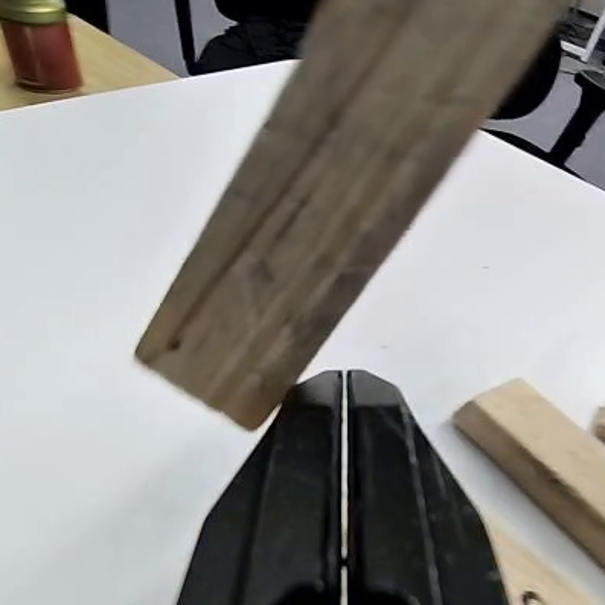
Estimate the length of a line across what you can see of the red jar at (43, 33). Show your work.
Real size ≈ 5.3 cm
Edge pixels: (4, 42), (68, 28)
Size in the image = √((68 − 4)² + (42 − 28)²) = 66 px
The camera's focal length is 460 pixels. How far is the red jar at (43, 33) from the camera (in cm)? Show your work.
Distance from the camera = focal length × real size ÷ size in the image = 460 × 5.3 ÷ 66 = 36.9 cm
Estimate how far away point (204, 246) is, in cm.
8.6
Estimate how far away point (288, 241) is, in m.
0.084
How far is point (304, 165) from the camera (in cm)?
8.0
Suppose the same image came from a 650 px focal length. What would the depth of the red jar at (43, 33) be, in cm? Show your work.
Distance from the camera = focal length × real size ÷ size in the image = 650 × 5.3 ÷ 66 = 52.2 cm
